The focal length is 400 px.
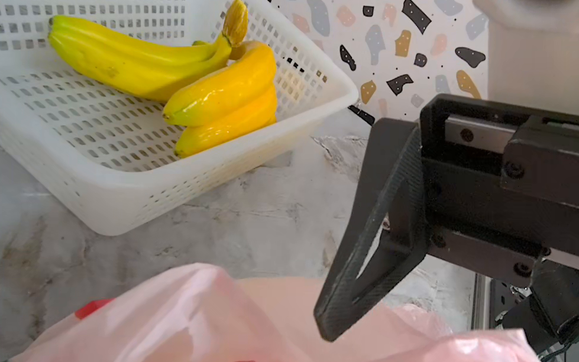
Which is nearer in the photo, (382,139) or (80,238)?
(382,139)

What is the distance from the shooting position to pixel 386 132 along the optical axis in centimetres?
15.5

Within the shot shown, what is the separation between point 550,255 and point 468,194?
42 millimetres

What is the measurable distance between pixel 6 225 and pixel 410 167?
1.041ft

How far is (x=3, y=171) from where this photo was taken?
38.3cm

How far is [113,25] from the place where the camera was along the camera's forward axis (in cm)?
51.7

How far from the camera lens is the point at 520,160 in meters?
0.126

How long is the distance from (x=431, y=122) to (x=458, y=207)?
1.47 inches

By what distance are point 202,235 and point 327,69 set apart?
25.3cm

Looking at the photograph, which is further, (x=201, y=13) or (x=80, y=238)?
(x=201, y=13)

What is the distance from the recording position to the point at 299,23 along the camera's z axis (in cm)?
74.3

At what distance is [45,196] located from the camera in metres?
0.379

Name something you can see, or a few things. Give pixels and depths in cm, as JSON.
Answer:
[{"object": "white basket", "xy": [107, 206], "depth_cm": 31.3}]

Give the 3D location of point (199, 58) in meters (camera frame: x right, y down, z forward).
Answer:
(-0.092, -0.127, 0.512)

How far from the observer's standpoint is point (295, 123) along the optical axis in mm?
401

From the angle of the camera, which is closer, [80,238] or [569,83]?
[569,83]

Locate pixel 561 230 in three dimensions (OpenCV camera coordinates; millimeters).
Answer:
(106, 18, 135)

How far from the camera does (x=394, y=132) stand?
0.500ft
